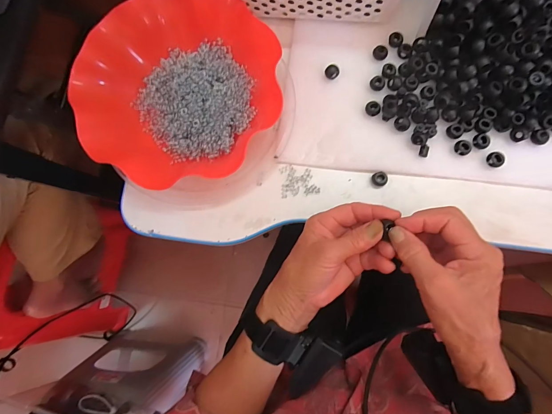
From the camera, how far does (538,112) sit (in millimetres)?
330

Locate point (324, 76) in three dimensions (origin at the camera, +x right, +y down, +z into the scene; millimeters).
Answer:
(61, -161, 375)

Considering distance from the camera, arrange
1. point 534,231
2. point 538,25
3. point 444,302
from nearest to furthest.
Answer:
point 444,302 < point 538,25 < point 534,231

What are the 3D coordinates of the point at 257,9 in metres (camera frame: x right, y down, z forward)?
(-0.022, -0.249, 0.386)

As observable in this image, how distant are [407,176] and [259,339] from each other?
0.241 meters

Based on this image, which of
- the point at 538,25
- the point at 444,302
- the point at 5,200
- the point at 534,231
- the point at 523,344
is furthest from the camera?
the point at 5,200

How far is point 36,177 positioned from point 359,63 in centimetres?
41.4

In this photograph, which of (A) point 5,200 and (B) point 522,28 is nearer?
(B) point 522,28

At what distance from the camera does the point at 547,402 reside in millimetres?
366

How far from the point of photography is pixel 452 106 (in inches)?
13.18

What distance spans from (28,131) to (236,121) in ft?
1.349

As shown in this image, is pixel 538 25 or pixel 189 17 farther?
pixel 189 17

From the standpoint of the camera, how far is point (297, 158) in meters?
0.377

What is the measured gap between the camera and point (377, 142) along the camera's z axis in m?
0.359

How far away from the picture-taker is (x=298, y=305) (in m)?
0.320

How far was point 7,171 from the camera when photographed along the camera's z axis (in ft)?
1.155

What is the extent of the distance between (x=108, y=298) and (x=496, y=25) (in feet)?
3.493

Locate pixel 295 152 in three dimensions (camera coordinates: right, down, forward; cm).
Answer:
(2.5, -6.7, 37.7)

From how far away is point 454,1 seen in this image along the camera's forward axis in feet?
1.030

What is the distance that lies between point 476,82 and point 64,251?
2.662ft

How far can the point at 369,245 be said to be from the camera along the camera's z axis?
0.296 meters

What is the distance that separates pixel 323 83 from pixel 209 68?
14.0 cm
